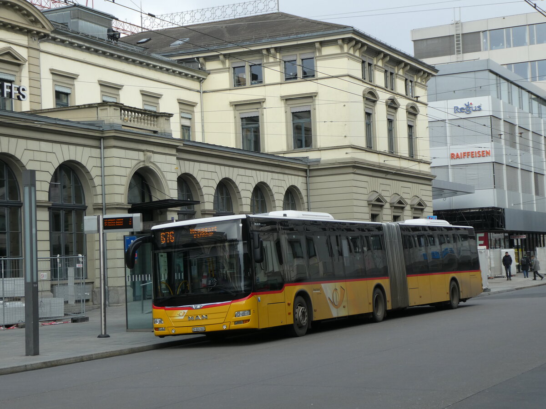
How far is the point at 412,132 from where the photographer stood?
53125 mm

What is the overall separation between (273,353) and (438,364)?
3751 mm

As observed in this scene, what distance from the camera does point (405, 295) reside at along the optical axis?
958 inches

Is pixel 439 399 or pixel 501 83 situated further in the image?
pixel 501 83

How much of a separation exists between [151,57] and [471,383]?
3368 cm

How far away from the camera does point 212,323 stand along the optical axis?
56.1ft

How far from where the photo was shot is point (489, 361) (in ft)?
40.3

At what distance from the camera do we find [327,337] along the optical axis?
18.1 m

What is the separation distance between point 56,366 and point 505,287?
30.6m

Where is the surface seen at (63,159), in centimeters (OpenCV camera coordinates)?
(-723, -154, 2820)

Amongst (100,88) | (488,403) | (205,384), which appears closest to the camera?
(488,403)

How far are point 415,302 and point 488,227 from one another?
39578mm

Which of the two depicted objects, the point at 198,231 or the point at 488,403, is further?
the point at 198,231

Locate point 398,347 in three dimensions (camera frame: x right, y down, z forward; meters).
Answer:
(2.24, 2.56, 14.63)

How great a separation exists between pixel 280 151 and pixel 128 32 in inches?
488

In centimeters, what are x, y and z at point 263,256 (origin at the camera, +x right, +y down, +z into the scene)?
(-21, 111, 1756)

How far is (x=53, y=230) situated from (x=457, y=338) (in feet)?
55.7

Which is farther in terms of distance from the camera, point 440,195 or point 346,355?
point 440,195

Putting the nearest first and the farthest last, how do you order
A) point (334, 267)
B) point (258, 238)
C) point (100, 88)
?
point (258, 238) < point (334, 267) < point (100, 88)

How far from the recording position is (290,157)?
44531 mm

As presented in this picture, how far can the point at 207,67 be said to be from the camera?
47.1 meters

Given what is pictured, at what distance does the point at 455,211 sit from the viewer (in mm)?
64062

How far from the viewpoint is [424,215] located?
54250 mm
